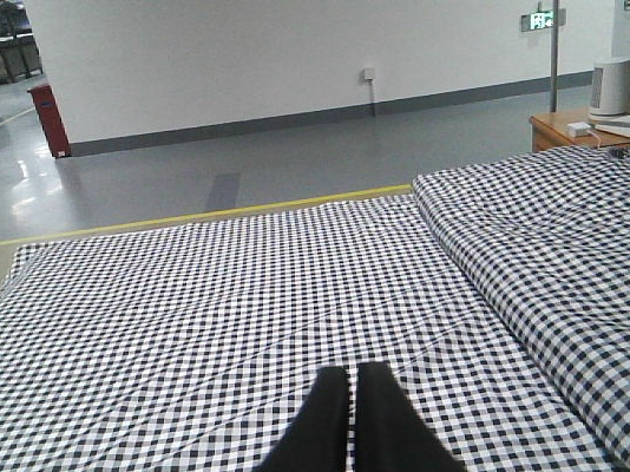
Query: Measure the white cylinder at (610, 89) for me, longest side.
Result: around 17.8 cm
